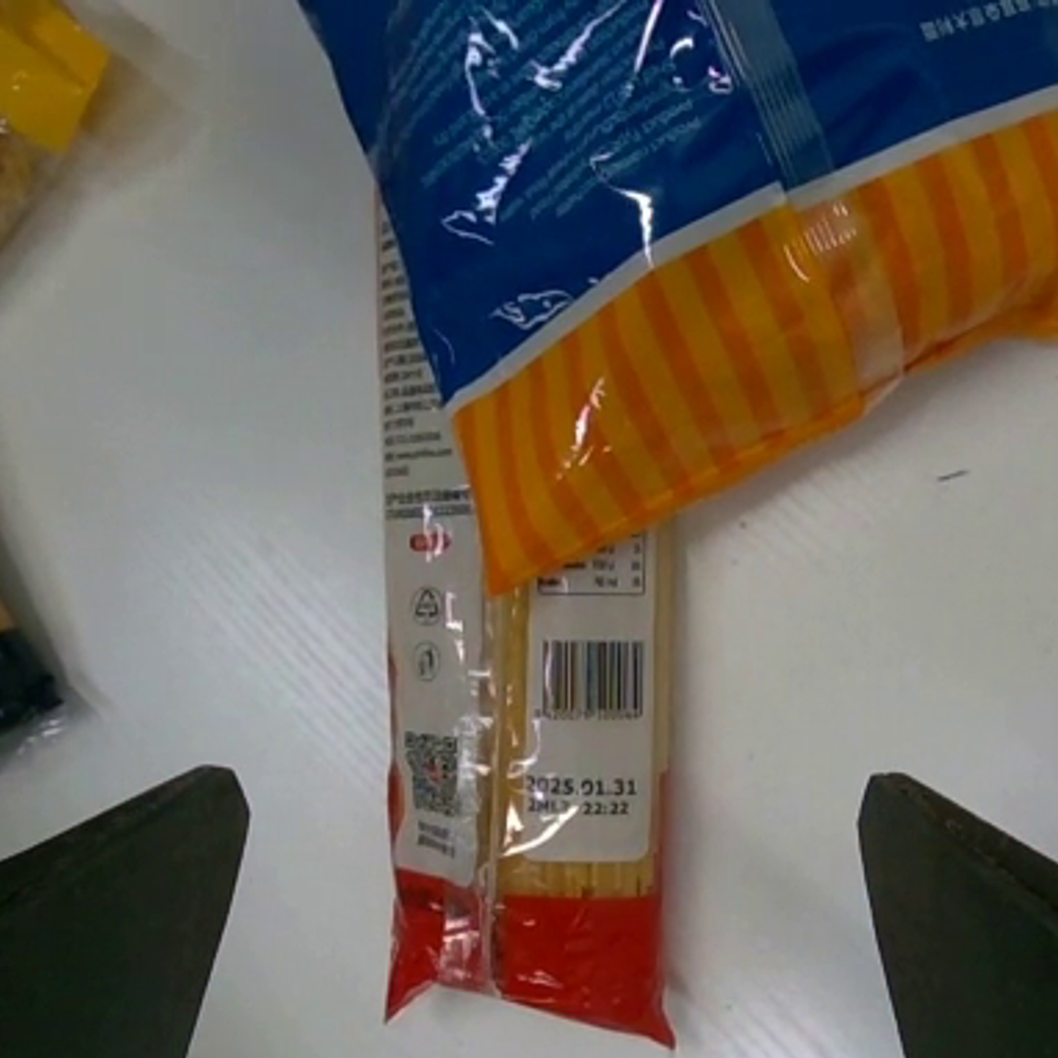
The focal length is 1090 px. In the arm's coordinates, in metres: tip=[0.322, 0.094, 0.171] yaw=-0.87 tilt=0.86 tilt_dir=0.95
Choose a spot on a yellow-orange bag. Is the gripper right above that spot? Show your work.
Yellow-orange bag: at (691, 222)
Going straight down, the gripper lands at: (732, 701)
Gap right in the picture: about 0.001 m
Gap up in the picture: about 0.108 m
Picture right, in the arm's axes = (cos(yaw), sin(yaw)) = (cos(-0.87), sin(-0.87)) = (0.645, -0.764)
Picture up, in the arm's axes = (-sin(yaw), cos(yaw)) = (0.764, 0.645)
Move = gap right * picture right + gap up * picture up = 0.001 * (0.645, -0.764) + 0.108 * (0.764, 0.645) = (0.083, 0.069) m
New position = tip + move = (0.322, 0.094) + (0.083, 0.069) = (0.405, 0.163) m
Distance to move = sqrt(0.083^2 + 0.069^2) = 0.108 m
Lined up (within 0.02 m)? 0.108 >= 0.02, so no
